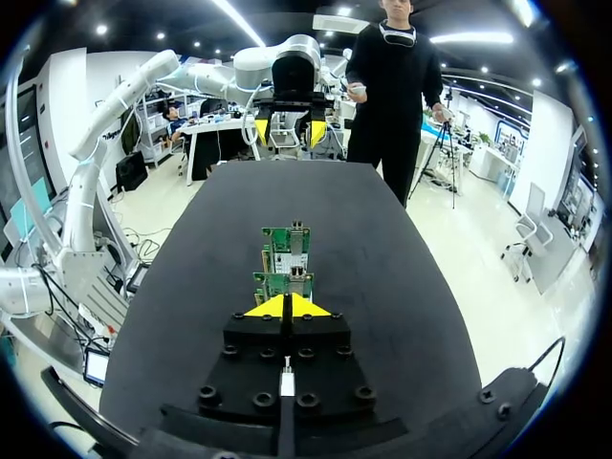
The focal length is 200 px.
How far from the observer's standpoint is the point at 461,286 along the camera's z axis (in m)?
1.135

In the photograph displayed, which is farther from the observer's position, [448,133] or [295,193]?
[448,133]

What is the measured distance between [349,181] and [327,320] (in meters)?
0.651

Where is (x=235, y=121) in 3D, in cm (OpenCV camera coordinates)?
(-64.3, -110.6, 194.3)

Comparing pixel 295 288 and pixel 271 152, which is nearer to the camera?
pixel 295 288

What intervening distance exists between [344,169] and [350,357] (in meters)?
0.763

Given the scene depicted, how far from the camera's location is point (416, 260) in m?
0.392

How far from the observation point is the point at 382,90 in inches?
29.77

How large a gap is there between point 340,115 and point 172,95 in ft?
13.168

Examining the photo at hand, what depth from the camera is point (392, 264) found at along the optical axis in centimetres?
39.1

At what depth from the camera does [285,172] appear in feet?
2.423

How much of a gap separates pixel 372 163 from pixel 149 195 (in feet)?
8.894

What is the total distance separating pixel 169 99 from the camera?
123.22 inches

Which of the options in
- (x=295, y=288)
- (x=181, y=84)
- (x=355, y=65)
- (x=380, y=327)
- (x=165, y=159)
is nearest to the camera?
(x=295, y=288)

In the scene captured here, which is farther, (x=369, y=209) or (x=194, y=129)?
(x=194, y=129)

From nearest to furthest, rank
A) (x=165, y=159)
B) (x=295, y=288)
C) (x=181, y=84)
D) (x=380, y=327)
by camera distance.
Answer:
(x=295, y=288) → (x=380, y=327) → (x=181, y=84) → (x=165, y=159)

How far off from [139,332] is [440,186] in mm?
3339

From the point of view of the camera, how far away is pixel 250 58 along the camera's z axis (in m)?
0.338

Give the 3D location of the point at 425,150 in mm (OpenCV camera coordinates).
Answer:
(1844, -1031, 2300)

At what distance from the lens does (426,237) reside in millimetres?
1592

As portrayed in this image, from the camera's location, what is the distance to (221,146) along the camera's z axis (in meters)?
2.309

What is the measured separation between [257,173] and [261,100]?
1.490 ft

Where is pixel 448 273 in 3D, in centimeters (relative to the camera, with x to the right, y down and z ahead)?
(124.4, 41.0, 124.6)
